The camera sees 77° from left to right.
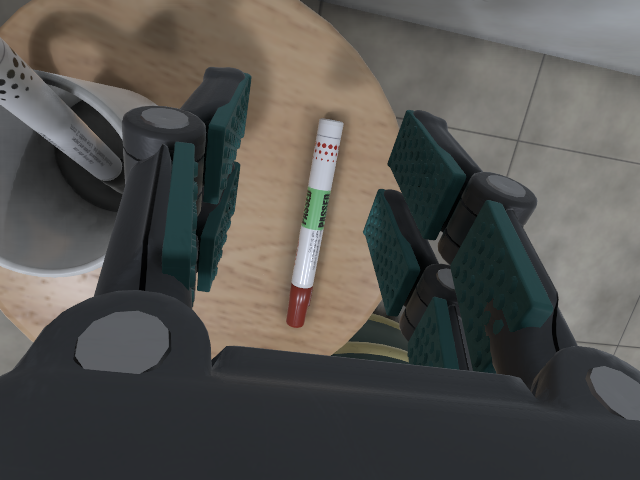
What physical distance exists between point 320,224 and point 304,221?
11 millimetres

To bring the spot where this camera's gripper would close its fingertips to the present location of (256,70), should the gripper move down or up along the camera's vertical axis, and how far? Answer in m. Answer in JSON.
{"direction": "up", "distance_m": 0.084}

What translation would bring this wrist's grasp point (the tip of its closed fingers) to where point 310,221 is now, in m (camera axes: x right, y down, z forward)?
(-0.005, 0.005, 0.129)

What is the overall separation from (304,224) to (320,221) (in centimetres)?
1.1

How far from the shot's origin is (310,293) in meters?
0.28

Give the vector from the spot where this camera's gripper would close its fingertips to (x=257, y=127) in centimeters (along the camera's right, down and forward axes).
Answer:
(-3.8, -5.3, 12.2)

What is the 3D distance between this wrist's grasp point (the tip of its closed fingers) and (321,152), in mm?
122

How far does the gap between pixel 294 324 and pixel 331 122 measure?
5.38 inches

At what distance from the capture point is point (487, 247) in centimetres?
7.9

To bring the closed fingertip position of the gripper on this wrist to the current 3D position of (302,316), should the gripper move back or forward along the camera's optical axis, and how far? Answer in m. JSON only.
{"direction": "forward", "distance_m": 0.150}

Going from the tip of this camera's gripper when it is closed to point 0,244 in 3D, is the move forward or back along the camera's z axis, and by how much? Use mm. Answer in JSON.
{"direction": "forward", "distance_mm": 38}

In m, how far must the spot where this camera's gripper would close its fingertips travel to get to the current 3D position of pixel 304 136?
0.14

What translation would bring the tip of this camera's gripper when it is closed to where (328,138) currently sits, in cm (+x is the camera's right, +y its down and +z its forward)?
(0.6, -4.4, 11.4)

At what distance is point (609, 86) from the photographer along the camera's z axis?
0.73 m

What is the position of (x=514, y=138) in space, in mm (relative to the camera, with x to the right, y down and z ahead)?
(359, -187, 741)

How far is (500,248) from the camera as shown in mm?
74

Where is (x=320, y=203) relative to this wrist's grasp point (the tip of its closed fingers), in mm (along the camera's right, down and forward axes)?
(2, -6, 125)

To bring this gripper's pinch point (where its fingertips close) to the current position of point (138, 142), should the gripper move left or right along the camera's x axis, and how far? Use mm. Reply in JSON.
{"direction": "left", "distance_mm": 33}

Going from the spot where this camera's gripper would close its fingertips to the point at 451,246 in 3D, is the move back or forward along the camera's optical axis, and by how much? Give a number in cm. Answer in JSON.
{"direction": "back", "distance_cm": 2.8}

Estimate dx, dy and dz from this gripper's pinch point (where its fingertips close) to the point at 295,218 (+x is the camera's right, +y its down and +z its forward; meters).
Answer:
(-0.015, 0.003, 0.144)
